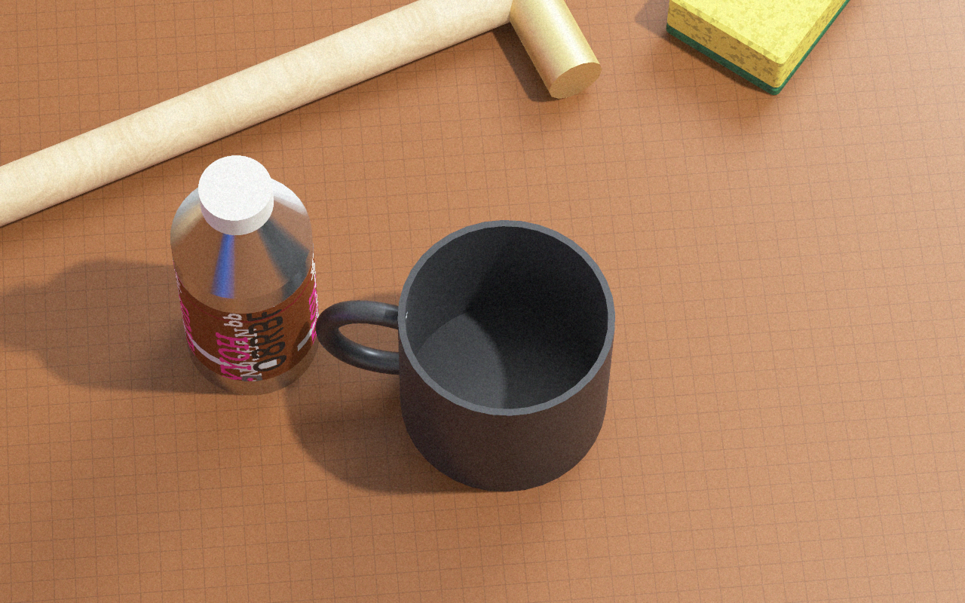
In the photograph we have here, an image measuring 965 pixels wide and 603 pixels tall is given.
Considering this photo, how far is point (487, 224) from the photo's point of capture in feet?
4.503

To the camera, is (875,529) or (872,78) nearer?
(875,529)

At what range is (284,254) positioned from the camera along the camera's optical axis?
1.337m

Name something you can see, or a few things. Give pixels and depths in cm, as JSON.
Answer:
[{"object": "bottle", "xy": [246, 278], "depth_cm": 133.4}]

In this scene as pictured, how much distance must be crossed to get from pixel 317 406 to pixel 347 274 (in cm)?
6.6

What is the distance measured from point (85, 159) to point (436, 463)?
8.32 inches

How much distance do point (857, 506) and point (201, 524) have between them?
11.20 inches

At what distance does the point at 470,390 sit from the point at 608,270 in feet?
0.287

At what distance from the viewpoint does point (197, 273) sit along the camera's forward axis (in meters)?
1.338

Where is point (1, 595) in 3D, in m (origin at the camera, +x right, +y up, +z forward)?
(-0.205, -0.126, 1.382)

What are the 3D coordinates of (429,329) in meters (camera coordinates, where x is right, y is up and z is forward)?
(-0.023, -0.012, 1.427)

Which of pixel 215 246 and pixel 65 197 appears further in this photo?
pixel 65 197

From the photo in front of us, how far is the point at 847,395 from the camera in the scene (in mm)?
1428

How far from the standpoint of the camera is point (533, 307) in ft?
4.718

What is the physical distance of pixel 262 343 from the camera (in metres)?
1.379

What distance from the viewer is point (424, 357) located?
4.690 feet

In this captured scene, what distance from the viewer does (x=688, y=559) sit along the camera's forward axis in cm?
139.3

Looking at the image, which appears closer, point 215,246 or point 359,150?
point 215,246
